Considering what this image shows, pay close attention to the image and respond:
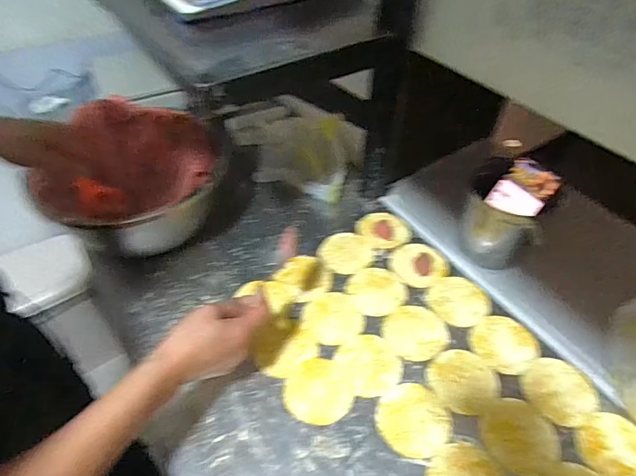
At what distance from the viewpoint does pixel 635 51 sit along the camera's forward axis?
38.7 cm

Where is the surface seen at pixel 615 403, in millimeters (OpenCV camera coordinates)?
(367, 205, 516)

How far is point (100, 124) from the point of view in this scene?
0.557 metres

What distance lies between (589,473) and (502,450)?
9.3cm

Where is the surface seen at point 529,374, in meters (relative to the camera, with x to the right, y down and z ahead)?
(0.274, 0.178, 0.541)

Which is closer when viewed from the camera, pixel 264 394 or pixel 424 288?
pixel 264 394

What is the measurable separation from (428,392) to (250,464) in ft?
0.751

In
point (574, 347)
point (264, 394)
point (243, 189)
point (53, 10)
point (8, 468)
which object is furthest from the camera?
point (53, 10)

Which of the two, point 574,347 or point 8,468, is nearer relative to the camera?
point 8,468

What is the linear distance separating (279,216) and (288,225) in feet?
0.085

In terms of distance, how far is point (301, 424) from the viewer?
498 mm

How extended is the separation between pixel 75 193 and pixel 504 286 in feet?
2.052

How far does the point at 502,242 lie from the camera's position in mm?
631

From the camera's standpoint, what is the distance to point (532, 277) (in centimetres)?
63.6

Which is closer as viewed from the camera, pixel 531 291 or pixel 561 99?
pixel 561 99

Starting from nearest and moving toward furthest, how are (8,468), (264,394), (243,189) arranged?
(8,468) < (264,394) < (243,189)

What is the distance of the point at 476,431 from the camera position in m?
0.492

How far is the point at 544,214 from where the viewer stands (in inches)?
24.49

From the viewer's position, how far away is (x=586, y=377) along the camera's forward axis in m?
0.541

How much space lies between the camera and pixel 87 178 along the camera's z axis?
0.526 meters

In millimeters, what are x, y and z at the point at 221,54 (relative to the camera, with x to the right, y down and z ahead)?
(-125, -238, 541)

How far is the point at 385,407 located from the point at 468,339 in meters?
0.158

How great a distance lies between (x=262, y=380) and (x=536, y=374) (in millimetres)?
354
